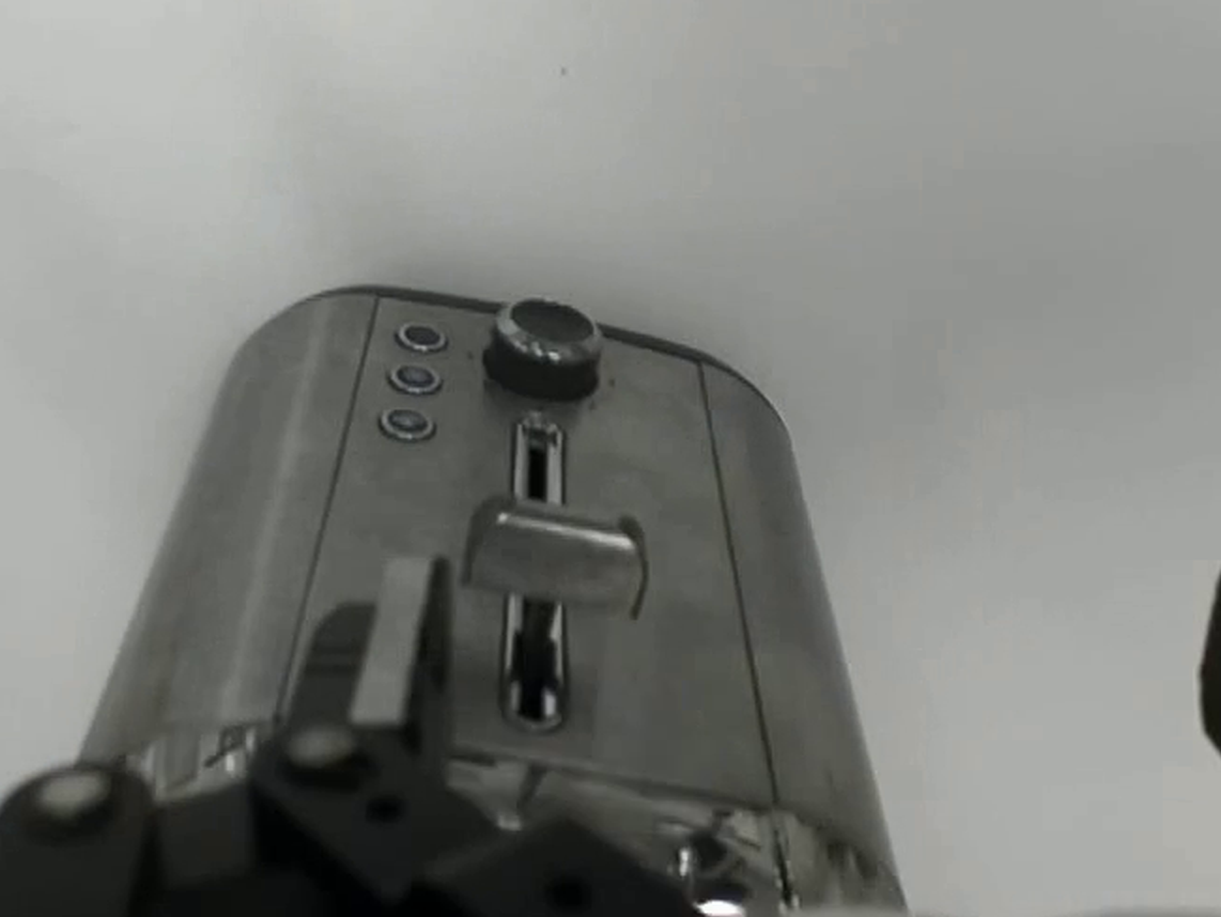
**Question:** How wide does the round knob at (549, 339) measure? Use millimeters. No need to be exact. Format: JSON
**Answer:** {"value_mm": 25}

